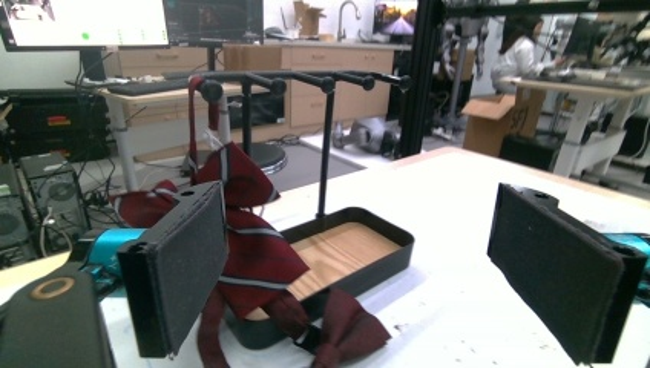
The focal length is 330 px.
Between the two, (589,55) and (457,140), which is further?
(457,140)

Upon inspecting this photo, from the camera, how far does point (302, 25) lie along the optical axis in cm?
301.0

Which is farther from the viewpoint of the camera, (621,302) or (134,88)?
(134,88)

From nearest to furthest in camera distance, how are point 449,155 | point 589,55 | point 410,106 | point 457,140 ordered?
point 449,155 → point 410,106 → point 589,55 → point 457,140

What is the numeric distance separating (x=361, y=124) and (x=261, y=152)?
4.729 feet

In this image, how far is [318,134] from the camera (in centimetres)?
321.1

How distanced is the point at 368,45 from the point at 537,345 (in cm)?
338.8

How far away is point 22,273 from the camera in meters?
0.35

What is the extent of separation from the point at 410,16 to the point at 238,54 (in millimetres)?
2788

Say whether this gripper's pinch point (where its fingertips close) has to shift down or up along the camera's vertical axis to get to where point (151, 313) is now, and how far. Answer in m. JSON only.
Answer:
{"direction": "down", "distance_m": 0.017}

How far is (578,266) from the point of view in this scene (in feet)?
0.22

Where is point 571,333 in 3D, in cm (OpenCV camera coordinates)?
(5.2, 3.1, 6.9)

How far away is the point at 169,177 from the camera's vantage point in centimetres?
214.2

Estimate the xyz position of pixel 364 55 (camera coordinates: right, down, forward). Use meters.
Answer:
(0.389, -1.284, 3.330)

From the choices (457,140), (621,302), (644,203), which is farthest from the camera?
(457,140)

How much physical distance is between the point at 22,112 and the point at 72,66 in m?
0.52

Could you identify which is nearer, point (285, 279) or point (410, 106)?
point (285, 279)

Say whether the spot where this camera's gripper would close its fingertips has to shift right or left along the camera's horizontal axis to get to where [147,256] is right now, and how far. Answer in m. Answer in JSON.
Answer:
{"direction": "left", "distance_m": 0.042}

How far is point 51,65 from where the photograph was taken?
2.31 metres

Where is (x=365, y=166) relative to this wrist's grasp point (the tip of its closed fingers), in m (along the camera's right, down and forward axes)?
(0.283, -0.135, 2.304)

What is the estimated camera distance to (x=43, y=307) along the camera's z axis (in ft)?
0.18

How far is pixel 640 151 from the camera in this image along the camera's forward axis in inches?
102.00

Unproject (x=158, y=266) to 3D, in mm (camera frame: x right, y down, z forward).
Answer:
(-31, 15, 62)

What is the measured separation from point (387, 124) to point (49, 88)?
2449 millimetres

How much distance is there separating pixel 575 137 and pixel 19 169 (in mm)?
2668

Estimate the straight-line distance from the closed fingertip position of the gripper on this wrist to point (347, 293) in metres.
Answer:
0.18

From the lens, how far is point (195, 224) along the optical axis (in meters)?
0.08
